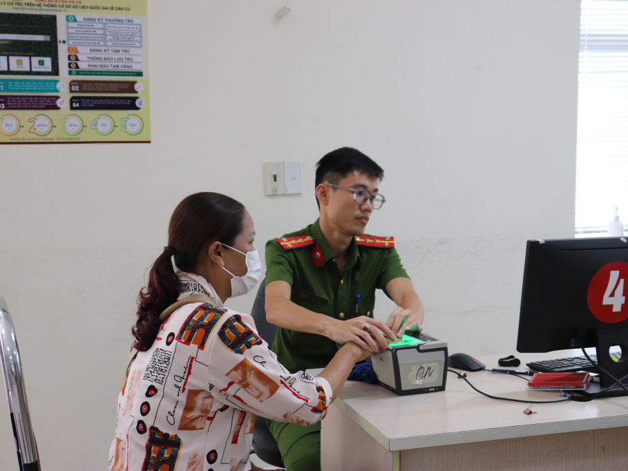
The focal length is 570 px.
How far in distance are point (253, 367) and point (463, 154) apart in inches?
77.1

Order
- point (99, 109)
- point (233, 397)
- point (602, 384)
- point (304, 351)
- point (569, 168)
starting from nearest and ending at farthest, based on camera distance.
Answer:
point (233, 397) → point (602, 384) → point (304, 351) → point (99, 109) → point (569, 168)

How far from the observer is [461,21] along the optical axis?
9.17 ft

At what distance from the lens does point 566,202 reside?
2.99m

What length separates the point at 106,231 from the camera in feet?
8.18

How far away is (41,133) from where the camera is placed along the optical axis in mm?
2412

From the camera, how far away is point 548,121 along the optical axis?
2.93 meters

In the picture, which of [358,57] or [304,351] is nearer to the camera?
[304,351]

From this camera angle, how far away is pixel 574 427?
1.32 m

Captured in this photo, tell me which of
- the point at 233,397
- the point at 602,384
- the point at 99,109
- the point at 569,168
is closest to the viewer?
the point at 233,397

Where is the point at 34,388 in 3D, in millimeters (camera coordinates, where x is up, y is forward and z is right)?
(-657, 2469, -1200)

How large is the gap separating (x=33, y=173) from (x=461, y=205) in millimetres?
1971

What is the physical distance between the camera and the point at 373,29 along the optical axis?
2699 mm

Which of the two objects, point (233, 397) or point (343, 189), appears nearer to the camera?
point (233, 397)

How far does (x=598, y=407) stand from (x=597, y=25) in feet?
8.02

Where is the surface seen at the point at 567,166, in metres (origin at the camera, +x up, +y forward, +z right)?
(0.36, 2.97, 1.32)

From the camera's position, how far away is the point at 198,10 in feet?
8.21

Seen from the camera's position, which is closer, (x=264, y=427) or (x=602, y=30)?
(x=264, y=427)

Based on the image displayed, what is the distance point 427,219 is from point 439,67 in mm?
742

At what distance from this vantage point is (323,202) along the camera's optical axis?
2.09m

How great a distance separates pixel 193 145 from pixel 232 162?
18 centimetres

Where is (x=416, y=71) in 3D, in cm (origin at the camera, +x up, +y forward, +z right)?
(79, 276, 50)

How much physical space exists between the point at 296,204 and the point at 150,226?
0.66m
